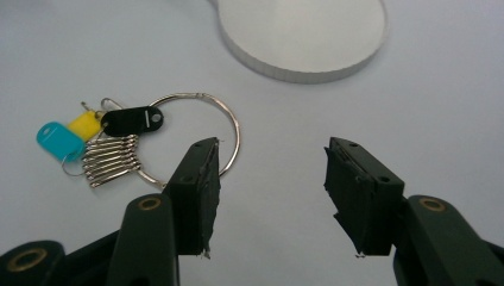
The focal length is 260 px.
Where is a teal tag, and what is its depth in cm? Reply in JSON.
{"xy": [62, 143], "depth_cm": 19.7}
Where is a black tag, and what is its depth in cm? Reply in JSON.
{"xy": [125, 122], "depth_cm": 20.3}
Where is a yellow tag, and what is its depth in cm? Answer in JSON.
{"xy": [84, 126], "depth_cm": 20.9}
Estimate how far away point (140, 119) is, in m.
0.206
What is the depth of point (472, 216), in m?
0.189
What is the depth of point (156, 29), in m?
0.261
